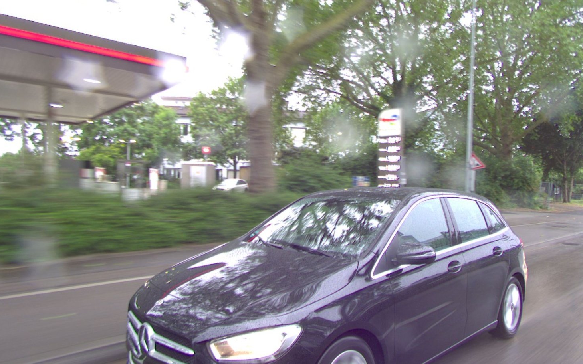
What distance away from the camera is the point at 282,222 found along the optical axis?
13.1ft

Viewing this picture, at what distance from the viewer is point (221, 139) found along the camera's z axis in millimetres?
44742

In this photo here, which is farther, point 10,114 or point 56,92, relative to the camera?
point 10,114

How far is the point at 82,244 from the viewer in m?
6.87

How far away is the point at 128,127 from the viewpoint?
41694mm

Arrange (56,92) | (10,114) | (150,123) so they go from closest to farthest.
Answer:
1. (56,92)
2. (10,114)
3. (150,123)

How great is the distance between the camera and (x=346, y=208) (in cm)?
455

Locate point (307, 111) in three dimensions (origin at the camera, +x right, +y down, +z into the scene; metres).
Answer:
(1.25, -5.47, 32.13)

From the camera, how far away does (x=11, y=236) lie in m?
6.28

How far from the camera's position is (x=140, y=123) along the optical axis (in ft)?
168

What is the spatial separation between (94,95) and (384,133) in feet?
43.4

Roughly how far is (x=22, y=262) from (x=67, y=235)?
77 centimetres

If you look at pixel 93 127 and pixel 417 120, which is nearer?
pixel 417 120

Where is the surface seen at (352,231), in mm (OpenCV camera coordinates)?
(721, 564, 4676)

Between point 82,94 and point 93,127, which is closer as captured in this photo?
point 82,94

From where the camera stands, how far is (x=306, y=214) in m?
4.14

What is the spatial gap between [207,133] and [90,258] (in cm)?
3697

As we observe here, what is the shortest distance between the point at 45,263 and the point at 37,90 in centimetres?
1420

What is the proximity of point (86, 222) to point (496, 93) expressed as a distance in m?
35.1

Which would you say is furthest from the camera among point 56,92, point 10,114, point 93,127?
point 93,127

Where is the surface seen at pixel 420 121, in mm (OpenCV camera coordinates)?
(8953, -4024, 27950)

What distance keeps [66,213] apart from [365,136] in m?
35.3

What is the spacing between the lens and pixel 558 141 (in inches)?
1451
